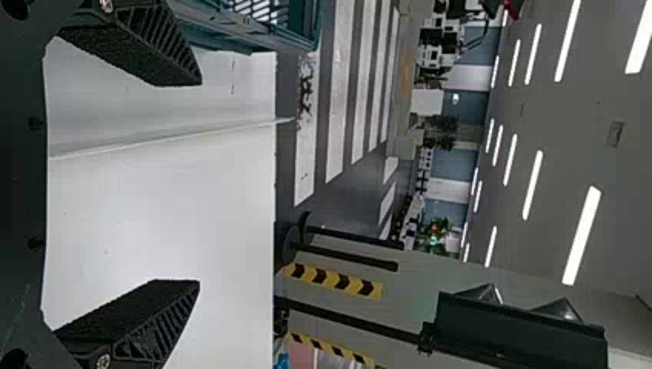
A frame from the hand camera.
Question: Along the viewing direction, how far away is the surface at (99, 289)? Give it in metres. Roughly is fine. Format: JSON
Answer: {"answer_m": 0.4}

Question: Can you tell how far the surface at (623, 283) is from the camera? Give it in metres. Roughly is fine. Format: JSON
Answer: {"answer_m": 2.8}

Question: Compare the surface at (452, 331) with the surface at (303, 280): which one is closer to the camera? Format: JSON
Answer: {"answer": "surface at (452, 331)"}

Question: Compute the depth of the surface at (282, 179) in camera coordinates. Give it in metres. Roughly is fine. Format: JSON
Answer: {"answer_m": 2.5}

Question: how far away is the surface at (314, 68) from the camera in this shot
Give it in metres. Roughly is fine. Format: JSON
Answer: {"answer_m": 2.7}

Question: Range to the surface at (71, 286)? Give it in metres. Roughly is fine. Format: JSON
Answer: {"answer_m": 0.3}

